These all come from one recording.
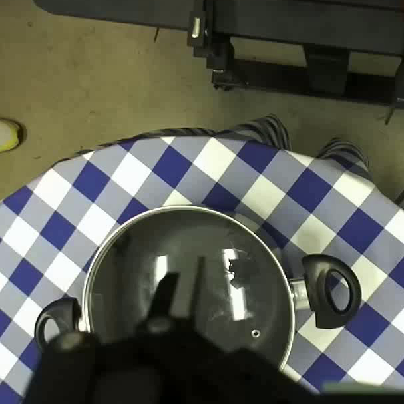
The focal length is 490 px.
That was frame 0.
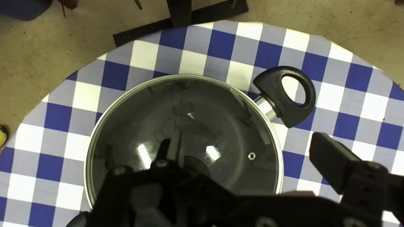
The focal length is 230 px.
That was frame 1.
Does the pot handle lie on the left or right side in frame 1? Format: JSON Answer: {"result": "right"}
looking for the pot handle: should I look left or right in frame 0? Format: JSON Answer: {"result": "right"}
